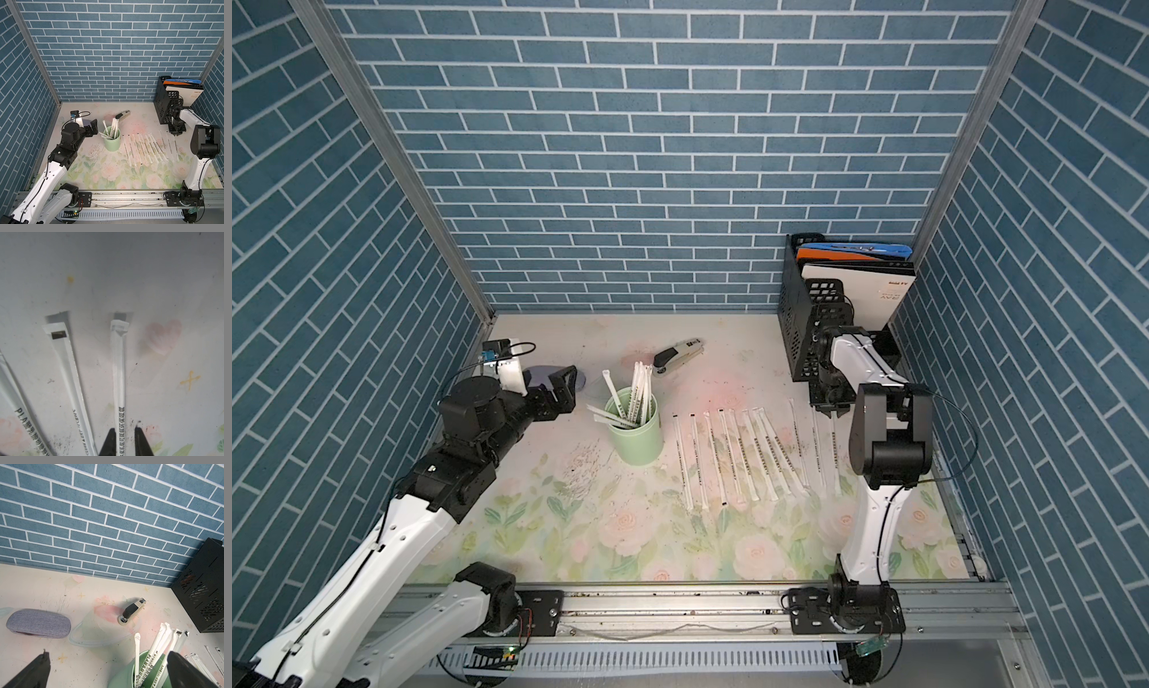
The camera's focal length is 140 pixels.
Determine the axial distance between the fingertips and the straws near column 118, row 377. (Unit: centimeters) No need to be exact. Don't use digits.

Five centimetres

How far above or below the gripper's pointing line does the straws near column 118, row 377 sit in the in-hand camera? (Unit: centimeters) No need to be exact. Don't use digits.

One centimetre up

